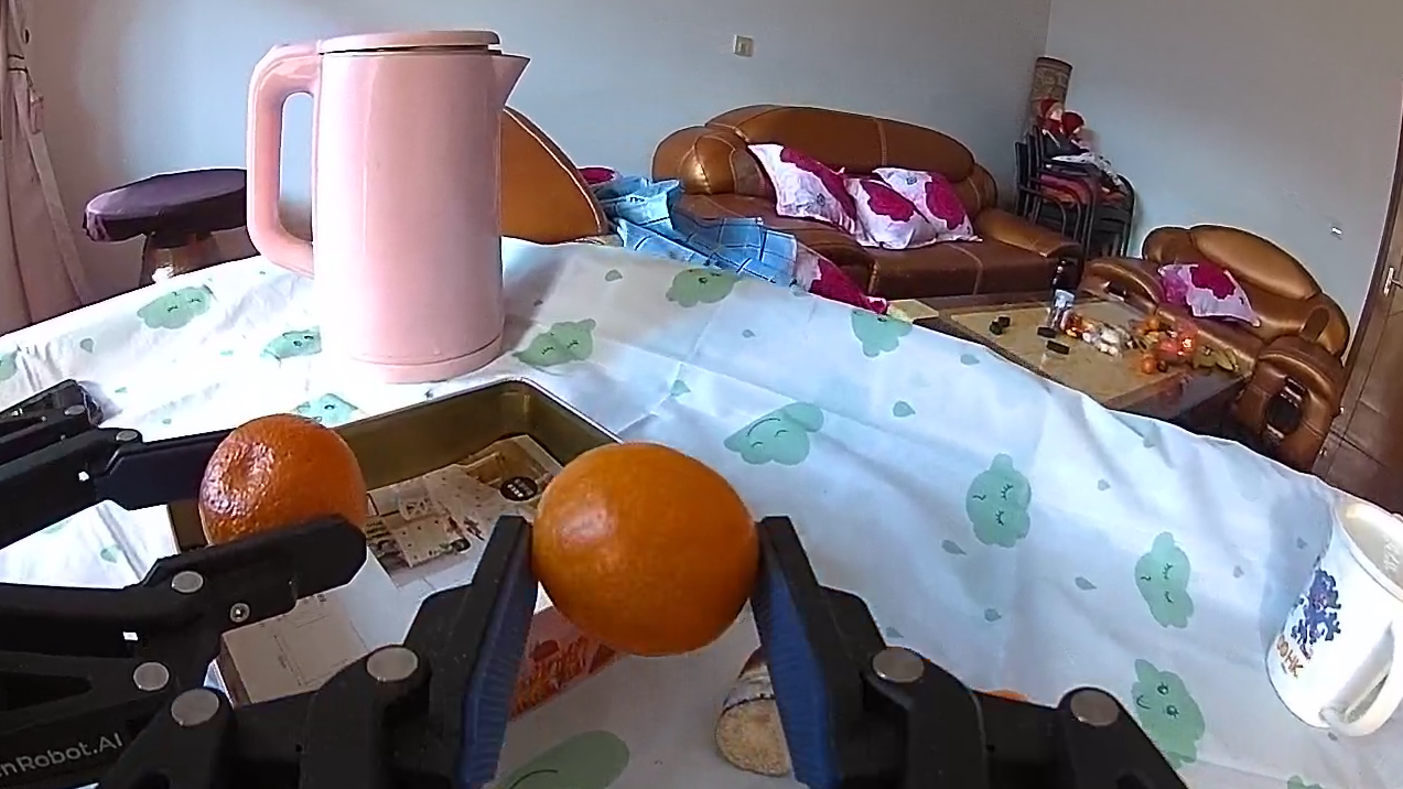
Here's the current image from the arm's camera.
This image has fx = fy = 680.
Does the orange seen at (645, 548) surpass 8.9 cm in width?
nope
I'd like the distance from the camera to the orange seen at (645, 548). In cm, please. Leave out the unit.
10.0
